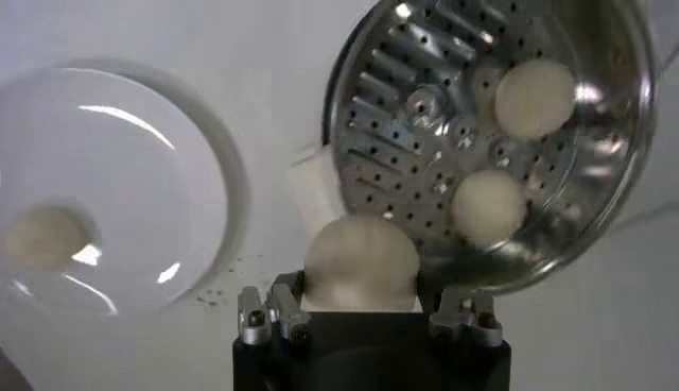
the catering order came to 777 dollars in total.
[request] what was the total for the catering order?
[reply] the catering order came to 777 dollars.
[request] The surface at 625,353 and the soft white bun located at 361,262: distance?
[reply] They're about 76.6 cm apart.
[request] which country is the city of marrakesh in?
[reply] marrakesh is in morocco.
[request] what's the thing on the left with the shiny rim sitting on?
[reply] a white tabletop
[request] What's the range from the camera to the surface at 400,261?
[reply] I'd say 22.7 cm.
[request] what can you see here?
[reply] there's a white plate, a metal pan with holes, some pale round buns and a black gripper on a white surface.
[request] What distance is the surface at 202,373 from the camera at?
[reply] Around 54.5 cm.
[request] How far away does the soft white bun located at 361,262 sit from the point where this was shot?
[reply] Roughly 22.2 cm from the viewpoint.
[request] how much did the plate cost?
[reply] i can't tell the plate's price from a photo.
